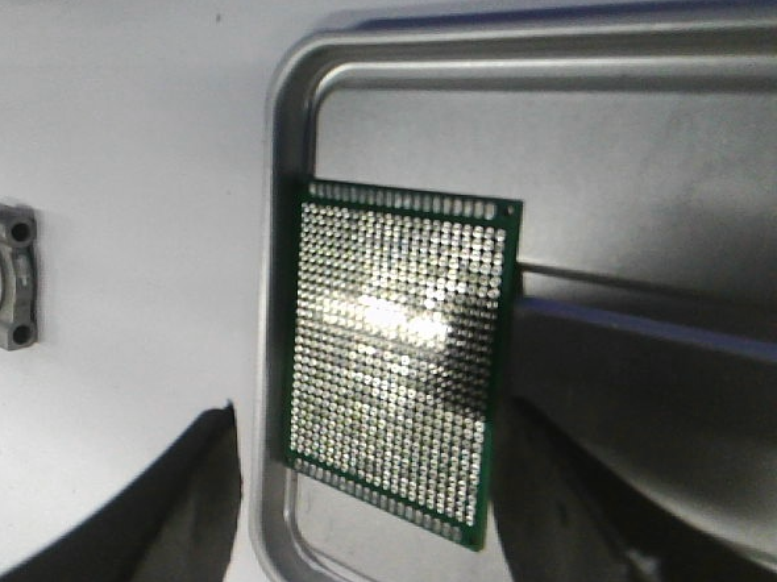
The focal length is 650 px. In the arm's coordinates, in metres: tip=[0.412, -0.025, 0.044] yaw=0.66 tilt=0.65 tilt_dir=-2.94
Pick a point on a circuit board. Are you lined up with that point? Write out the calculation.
Circuit board: pixel (395, 370)
Where the gripper would land if lowered straight down: (457, 403)
Error right in the image ~ -0.016 m
Error up in the image ~ 0.006 m
Image right, in the arm's axes = (cos(yaw), sin(yaw)) = (cos(0.66), sin(0.66)) = (0.790, 0.613)
Image up, in the arm's axes = (-sin(yaw), cos(yaw)) = (-0.613, 0.790)
Move = error right * image right + error up * image up = -0.016 * (0.790, 0.613) + 0.006 * (-0.613, 0.790) = (-0.016, -0.005) m
Goal = tip + move = (0.412, -0.025) + (-0.016, -0.005) = (0.396, -0.030) m
Length of the move = sqrt((-0.016)**2 + (-0.005)**2) = 0.017 m
Lined up (within 0.02 m)? 0.017 < 0.02, so yes
